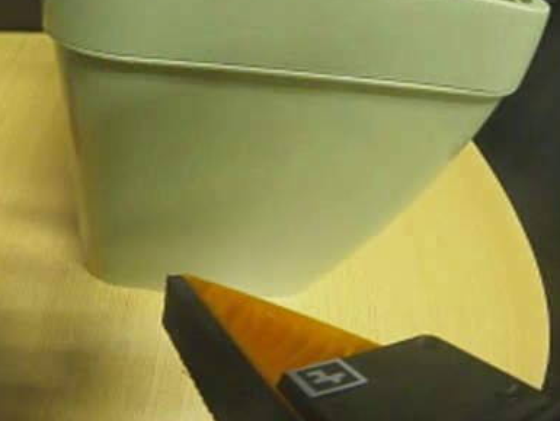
The surface at (182, 312) has a depth from the camera of 0.140m.
Measured point to point, the surface at (264, 223) and the surface at (61, 200) are 0.202m apart.
From the surface at (60, 150) to the surface at (128, 121) it is 0.261m.
